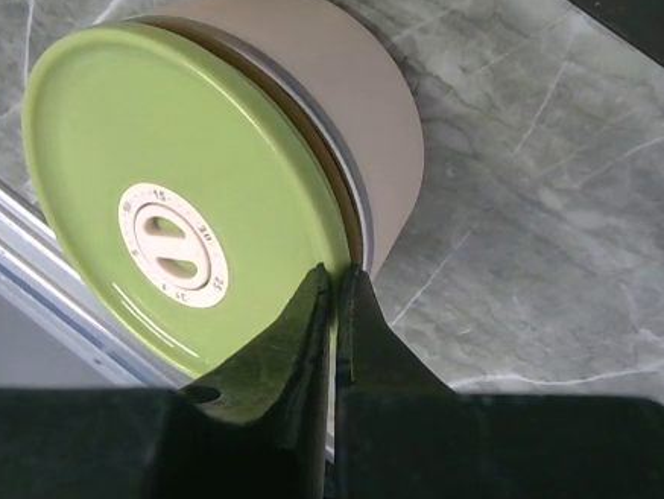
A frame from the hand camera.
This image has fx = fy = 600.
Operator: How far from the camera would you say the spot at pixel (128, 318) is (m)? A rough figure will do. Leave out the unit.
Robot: 0.21
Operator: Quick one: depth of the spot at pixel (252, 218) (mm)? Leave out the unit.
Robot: 156
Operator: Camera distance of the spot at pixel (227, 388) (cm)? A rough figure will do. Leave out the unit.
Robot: 8
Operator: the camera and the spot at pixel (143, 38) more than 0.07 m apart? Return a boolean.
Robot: true
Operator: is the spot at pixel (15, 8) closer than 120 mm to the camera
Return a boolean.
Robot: false
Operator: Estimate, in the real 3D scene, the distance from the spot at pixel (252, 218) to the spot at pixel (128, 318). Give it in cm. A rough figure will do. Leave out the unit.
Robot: 8
